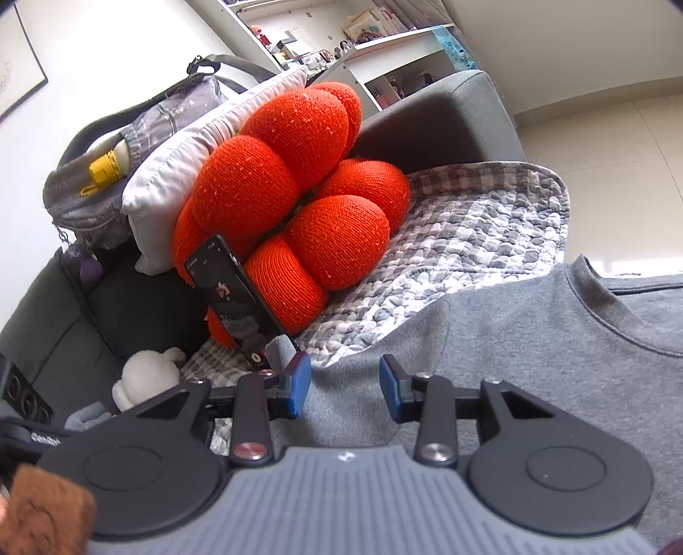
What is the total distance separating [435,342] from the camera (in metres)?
0.193

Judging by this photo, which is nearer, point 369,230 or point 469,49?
point 369,230

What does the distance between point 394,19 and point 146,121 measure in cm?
155.6

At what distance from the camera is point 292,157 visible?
1.055 ft

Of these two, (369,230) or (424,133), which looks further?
(424,133)

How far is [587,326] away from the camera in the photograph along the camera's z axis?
5.22 inches

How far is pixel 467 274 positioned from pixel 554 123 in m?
1.627

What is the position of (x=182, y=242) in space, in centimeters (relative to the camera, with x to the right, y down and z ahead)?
(-19.5, -4.9, 34.8)

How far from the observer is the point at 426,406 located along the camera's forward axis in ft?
0.250

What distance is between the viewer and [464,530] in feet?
0.114

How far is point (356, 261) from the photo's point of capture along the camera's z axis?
1.092ft

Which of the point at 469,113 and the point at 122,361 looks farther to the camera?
the point at 122,361

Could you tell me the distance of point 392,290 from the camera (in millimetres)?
303

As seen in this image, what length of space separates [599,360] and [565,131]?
157.0cm

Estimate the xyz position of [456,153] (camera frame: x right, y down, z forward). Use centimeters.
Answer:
(15.7, -17.8, 39.3)

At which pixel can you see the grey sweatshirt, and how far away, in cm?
(555, 342), 14.0 cm

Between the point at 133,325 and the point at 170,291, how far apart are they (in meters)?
0.114

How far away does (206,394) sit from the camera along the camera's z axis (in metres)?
0.081
